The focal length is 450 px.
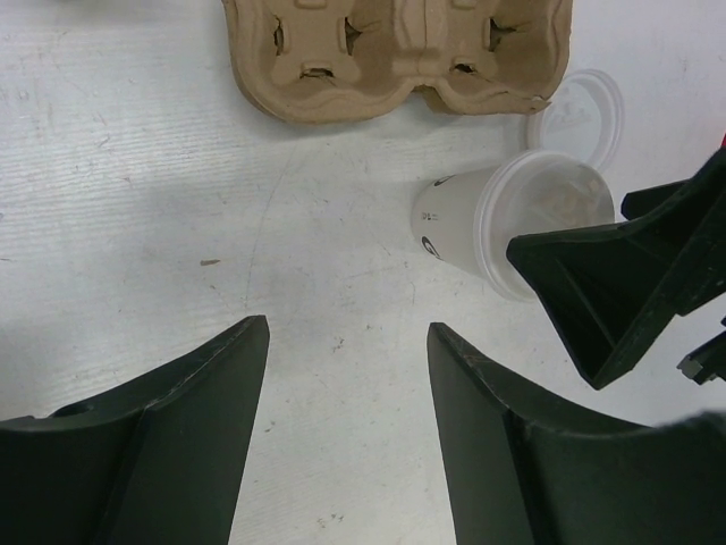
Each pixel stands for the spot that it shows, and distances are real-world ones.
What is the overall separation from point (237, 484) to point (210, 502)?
0.074 feet

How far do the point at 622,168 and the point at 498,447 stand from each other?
44.1 centimetres

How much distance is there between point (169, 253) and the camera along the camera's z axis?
28.3cm

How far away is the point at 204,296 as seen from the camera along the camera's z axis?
29.6 cm

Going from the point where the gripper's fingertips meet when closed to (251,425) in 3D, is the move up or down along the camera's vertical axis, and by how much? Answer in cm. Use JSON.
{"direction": "down", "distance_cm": 2.7}

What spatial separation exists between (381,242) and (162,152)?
6.33 inches

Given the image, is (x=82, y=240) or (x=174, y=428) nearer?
(x=174, y=428)

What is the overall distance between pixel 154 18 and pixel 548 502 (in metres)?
0.306

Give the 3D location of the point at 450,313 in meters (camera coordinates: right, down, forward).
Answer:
(0.076, 0.030, 0.375)

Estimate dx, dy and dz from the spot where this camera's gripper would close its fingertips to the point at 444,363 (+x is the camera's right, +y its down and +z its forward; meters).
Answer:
(0.027, 0.006, -0.031)

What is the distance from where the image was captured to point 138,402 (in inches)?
3.09

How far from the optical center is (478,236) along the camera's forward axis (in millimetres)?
246

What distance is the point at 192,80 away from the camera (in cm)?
27.1

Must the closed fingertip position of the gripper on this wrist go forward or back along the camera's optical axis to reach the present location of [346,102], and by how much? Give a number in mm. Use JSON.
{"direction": "forward", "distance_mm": 97}

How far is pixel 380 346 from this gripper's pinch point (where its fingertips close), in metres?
0.210

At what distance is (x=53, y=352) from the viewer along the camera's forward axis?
0.267 metres

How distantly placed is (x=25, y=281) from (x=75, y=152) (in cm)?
8.0

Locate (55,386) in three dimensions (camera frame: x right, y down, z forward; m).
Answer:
(-0.187, 0.067, 0.270)

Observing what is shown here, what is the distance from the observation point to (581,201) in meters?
0.250

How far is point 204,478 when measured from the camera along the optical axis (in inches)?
3.70

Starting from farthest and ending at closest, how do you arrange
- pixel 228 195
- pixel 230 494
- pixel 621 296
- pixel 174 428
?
pixel 228 195 → pixel 621 296 → pixel 230 494 → pixel 174 428

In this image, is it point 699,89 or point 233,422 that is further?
point 699,89

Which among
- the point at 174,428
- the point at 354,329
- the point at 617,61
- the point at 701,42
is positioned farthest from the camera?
the point at 701,42

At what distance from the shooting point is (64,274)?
26.2 cm

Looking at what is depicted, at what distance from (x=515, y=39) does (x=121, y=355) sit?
33.4 cm

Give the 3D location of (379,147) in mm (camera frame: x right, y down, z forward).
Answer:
(14, -95, 326)

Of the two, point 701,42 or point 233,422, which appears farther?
point 701,42
